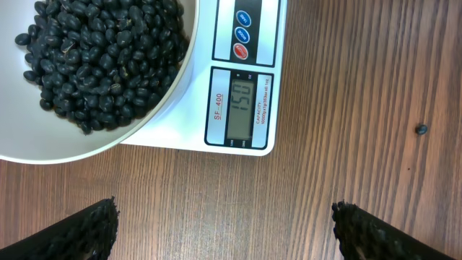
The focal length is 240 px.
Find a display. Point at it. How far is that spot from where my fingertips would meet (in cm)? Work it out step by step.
Where the fingertips would meet: at (229, 213), depth ≈ 9.5 cm
Display: at (240, 122), depth ≈ 20.4 cm
Forward = object depth - fingertip depth = 20.4 - 9.5 = 10.9 cm
Right of the fingertips ≈ 0.8 cm
Down from the fingertips ≈ -4.1 cm
Distance = √(forward² + right² + down²) = √(10.9² + 0.8² + (-4.1)²) = 11.7 cm
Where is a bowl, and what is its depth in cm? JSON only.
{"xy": [42, 140], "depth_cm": 15.0}
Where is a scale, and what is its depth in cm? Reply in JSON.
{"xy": [220, 120], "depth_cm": 20.2}
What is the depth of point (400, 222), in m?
0.220
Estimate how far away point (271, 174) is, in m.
0.221
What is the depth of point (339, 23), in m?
0.217
